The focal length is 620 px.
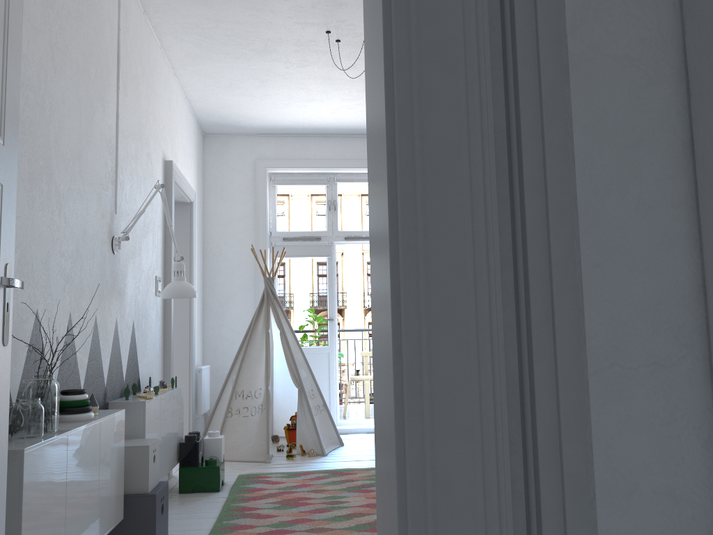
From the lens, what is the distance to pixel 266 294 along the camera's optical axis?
5230 mm

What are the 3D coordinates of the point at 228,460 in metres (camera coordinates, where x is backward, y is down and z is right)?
(-4.66, 1.41, -0.96)

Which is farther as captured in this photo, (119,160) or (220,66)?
(220,66)

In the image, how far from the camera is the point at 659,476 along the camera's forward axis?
0.64 metres

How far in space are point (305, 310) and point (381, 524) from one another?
532 centimetres

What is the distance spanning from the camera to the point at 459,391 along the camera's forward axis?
65 cm

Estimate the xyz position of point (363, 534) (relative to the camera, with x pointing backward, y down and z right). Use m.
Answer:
(-2.82, 1.20, 0.03)

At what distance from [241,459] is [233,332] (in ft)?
4.94

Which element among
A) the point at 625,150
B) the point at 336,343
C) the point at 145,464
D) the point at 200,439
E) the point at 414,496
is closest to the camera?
the point at 414,496

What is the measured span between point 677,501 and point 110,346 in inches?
112

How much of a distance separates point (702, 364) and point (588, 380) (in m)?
0.13

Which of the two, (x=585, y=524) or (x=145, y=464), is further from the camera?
(x=145, y=464)

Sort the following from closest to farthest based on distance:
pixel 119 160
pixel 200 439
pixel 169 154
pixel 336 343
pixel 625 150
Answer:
pixel 625 150, pixel 119 160, pixel 200 439, pixel 169 154, pixel 336 343

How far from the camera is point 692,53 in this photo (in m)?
0.68

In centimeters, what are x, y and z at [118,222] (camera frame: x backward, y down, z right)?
(-318, -26, -123)

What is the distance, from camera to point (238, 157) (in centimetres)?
605

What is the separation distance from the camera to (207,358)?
582 cm

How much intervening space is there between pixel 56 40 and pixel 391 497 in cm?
239

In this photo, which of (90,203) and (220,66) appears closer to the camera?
(90,203)

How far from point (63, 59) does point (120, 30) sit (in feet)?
2.92

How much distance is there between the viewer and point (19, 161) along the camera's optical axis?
2.07m

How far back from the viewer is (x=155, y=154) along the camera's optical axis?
4.03 metres

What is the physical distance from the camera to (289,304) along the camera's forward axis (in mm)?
6073
